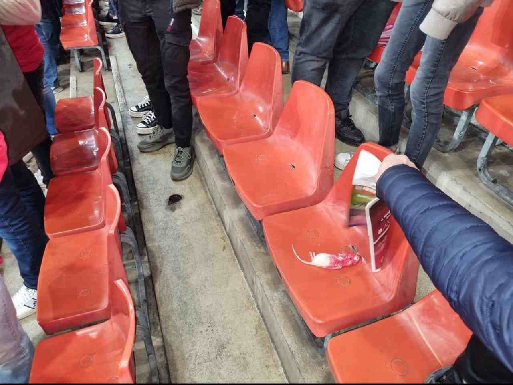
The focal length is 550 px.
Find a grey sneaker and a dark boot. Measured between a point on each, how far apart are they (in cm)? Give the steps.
Grey sneaker: pixel (157, 139), depth ≈ 343.0 cm
Dark boot: pixel (347, 130), depth ≈ 320.0 cm
Gap in the image plane ≈ 115.8 cm
Depth gap = 343.0 − 320.0 = 23.0 cm
Distance = √(gap in the image plane² + depth gap²) = √(115.8² + 23.0²) = 118.1 cm
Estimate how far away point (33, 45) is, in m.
2.51
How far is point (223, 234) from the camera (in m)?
2.76
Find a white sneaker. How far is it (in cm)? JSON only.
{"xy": [25, 302], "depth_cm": 246.6}
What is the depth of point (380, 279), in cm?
201.1
